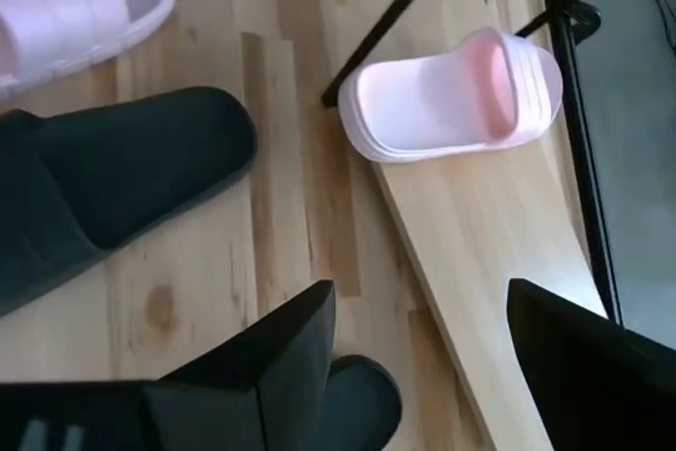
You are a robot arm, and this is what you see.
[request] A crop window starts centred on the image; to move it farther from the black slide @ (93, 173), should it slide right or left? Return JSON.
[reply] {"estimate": "right"}
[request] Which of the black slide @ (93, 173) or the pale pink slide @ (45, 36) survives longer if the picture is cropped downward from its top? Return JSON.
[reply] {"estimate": "the black slide"}
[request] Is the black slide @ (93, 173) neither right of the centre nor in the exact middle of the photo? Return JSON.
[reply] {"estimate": "yes"}
